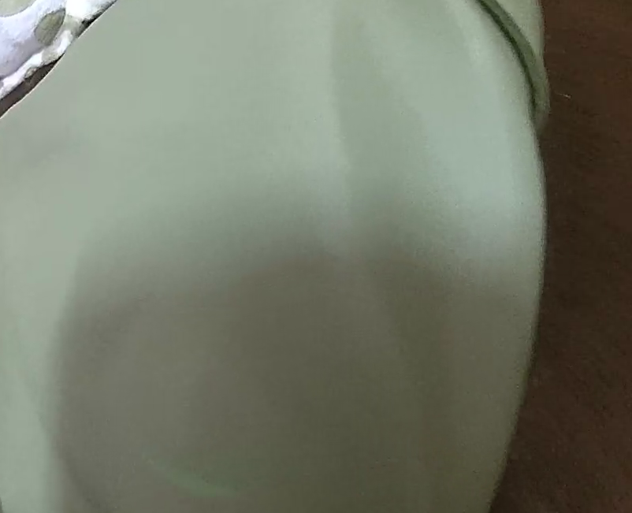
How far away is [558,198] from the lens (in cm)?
12.5

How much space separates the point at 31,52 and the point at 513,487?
2.033 ft

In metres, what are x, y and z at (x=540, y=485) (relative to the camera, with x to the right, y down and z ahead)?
(0.057, 0.049, 0.099)

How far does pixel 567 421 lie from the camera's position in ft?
0.335

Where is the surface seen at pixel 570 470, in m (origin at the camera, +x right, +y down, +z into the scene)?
(0.063, 0.044, 0.097)

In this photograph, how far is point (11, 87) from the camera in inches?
21.90

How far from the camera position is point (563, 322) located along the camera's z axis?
111mm

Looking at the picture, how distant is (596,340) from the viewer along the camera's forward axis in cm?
10.5

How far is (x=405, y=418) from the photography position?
0.268 feet

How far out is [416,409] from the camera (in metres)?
0.082

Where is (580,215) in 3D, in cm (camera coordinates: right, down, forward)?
(7.3, -1.5, 12.0)

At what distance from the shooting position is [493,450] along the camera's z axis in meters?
0.078

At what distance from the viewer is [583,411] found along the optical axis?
10.1 cm
